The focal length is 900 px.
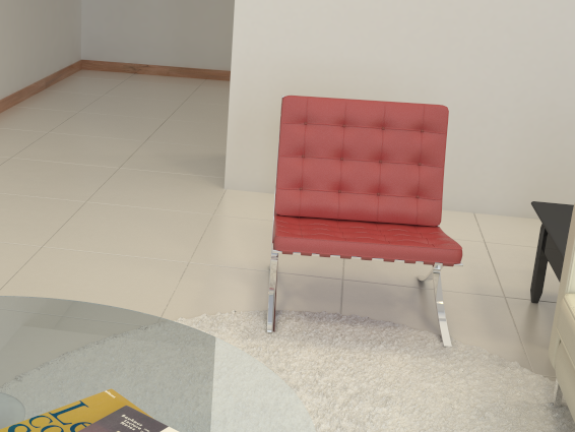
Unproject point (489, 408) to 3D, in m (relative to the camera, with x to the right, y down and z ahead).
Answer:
(0.66, 0.63, 3.08)

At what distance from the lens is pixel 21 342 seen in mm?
2392

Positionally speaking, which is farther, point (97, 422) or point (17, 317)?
point (17, 317)

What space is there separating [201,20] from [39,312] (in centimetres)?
613

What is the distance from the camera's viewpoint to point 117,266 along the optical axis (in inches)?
157

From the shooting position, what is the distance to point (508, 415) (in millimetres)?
3056

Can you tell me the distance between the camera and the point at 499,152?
501 cm

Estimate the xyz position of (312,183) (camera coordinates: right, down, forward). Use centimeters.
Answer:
(10, -14, 379)

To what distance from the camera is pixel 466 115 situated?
16.3 feet

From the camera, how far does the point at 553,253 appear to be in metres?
3.70

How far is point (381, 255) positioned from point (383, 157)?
59 cm

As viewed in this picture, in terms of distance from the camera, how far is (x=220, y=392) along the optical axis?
2239mm

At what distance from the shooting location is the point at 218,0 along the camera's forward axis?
8254 mm

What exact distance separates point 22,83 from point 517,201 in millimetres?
4023

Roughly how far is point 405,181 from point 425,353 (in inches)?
29.6

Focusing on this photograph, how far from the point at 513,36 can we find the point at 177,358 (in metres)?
3.13

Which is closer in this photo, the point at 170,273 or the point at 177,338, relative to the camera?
the point at 177,338

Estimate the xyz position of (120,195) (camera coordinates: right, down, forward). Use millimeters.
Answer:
(-929, -112, 4943)

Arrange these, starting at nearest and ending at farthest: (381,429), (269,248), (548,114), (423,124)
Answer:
(381,429) → (423,124) → (269,248) → (548,114)

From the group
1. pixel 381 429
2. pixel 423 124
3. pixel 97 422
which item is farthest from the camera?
pixel 423 124

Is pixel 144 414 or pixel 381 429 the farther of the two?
pixel 381 429

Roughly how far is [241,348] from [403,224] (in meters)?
0.93

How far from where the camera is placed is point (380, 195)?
12.5 feet
